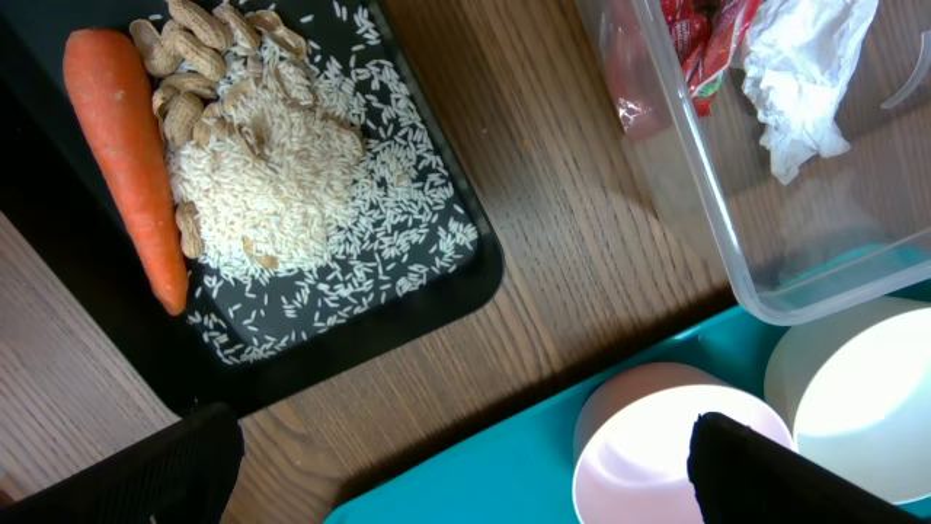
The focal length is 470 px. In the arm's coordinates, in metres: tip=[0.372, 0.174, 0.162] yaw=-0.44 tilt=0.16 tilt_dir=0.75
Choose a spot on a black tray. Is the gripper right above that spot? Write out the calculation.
Black tray: pixel (56, 204)
Where the gripper would land: (447, 232)
Gap right in the image ≈ -0.187 m
Gap up in the image ≈ 0.018 m
Image right, in the arm's axes = (cos(yaw), sin(yaw)) = (cos(-0.44), sin(-0.44)) = (0.905, -0.426)
Image up, in the arm's axes = (-sin(yaw), cos(yaw)) = (0.426, 0.905)
Move = gap right × image right + gap up × image up = -0.187 × (0.905, -0.426) + 0.018 × (0.426, 0.905) = (-0.162, 0.096) m
New position = tip + move = (0.372, 0.174) + (-0.162, 0.096) = (0.210, 0.270) m
Length of the move = √((-0.162)² + 0.096²) = 0.188 m
Lined up (within 0.02 m)? 0.188 ≥ 0.02, so no
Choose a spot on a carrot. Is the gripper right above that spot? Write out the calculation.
Carrot: pixel (108, 86)
Where the gripper would land: (447, 232)
Gap right in the image ≈ -0.144 m
Gap up in the image ≈ 0.071 m
Image right, in the arm's axes = (cos(yaw), sin(yaw)) = (cos(-0.44), sin(-0.44)) = (0.905, -0.426)
Image up, in the arm's axes = (-sin(yaw), cos(yaw)) = (0.426, 0.905)
Move = gap right × image right + gap up × image up = -0.144 × (0.905, -0.426) + 0.071 × (0.426, 0.905) = (-0.100, 0.126) m
New position = tip + move = (0.372, 0.174) + (-0.100, 0.126) = (0.272, 0.300) m
Length of the move = √((-0.100)² + 0.126²) = 0.161 m
Lined up (within 0.02 m)? 0.161 ≥ 0.02, so no
